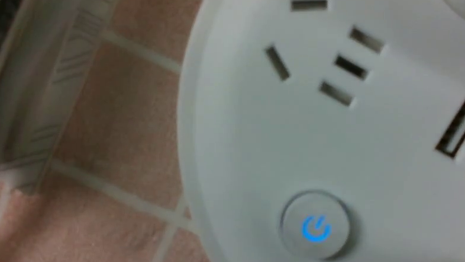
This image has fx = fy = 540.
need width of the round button Roughly 15 mm.
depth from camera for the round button Roughly 118 mm.
